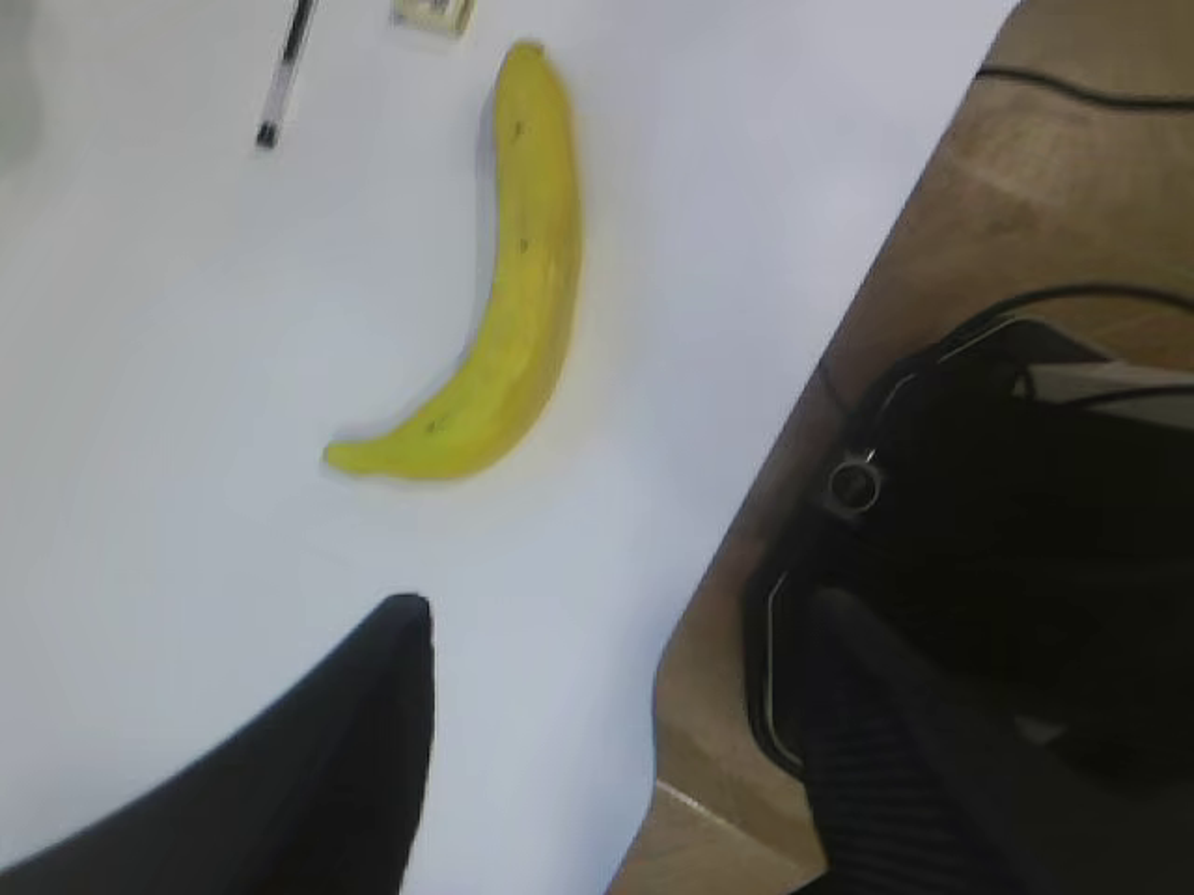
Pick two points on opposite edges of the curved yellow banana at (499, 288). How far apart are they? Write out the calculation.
True size ≈ 15.7 cm
Edges: (413, 478), (571, 132)
Apparent size = √((571 - 413)² + (478 - 132)²) = 380 px
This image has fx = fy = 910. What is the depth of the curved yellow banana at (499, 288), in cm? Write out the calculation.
Depth = focal length · true size / apparent size = 910 · 15.7 / 380 = 37.6 cm
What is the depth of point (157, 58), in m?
0.44
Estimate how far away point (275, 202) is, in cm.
42.3
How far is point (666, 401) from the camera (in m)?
0.39
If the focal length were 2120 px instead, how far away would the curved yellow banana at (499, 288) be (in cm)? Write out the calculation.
Depth = focal length · true size / apparent size = 2120 · 15.7 / 380 = 87.6 cm
